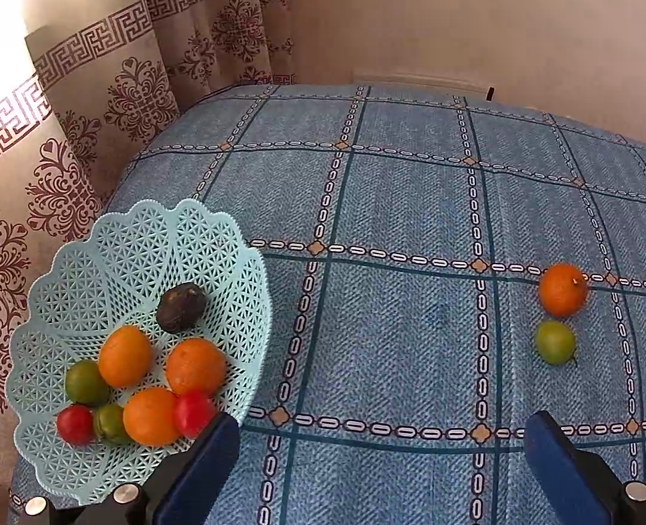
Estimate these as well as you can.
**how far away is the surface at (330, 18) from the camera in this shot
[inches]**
It's about 34.6 in away.

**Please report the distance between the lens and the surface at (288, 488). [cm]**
Looks like 18.6 cm.

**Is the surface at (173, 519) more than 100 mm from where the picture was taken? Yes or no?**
No

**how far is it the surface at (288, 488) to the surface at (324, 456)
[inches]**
roughly 1.2 in

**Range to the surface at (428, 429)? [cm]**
Somewhere near 20.3 cm.

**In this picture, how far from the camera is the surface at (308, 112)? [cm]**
41.6 cm, roughly.

